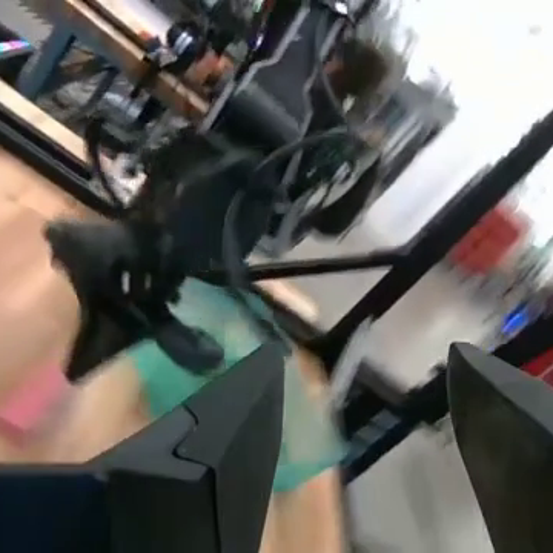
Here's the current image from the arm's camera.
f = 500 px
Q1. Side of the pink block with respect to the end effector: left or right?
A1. Left, that's it.

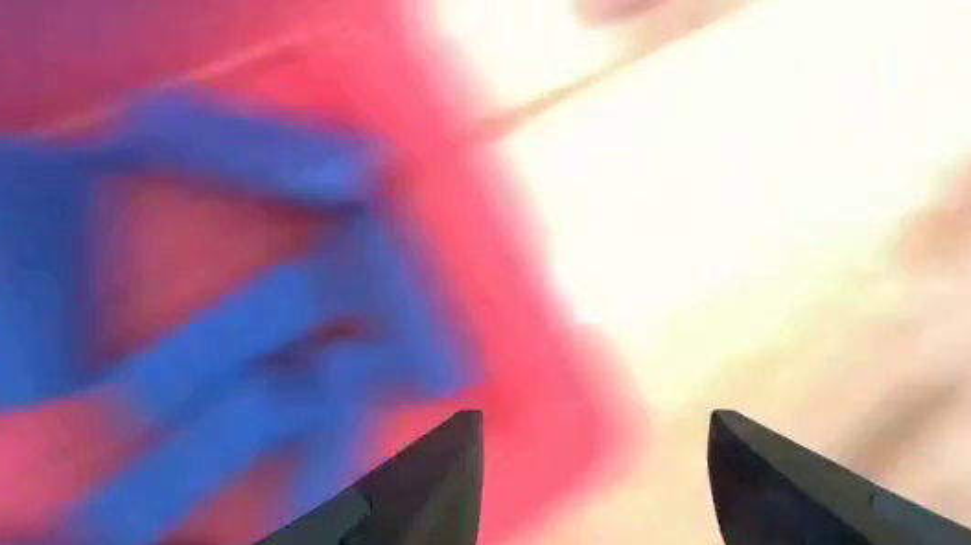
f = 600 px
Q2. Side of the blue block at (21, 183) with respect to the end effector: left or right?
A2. Left, that's it.

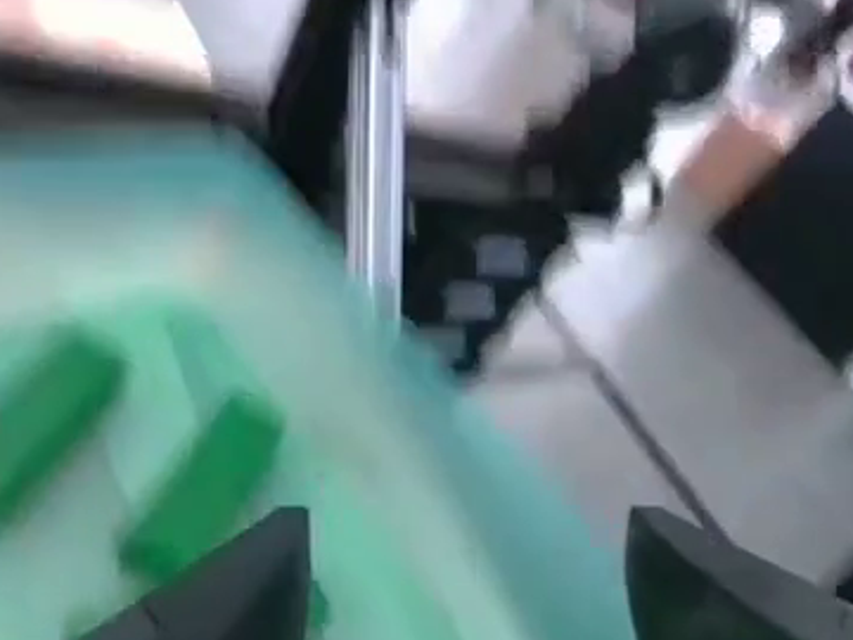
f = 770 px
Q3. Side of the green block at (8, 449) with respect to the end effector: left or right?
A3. Left, that's it.

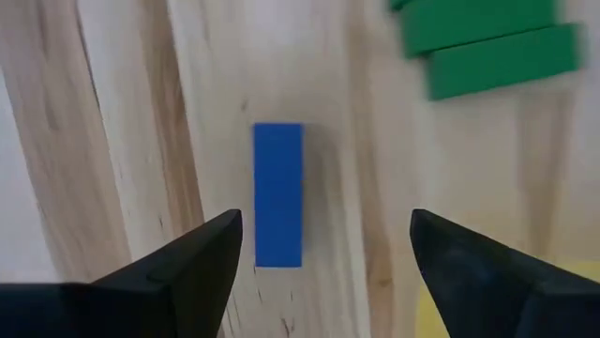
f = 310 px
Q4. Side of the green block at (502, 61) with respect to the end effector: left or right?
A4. Right, that's it.

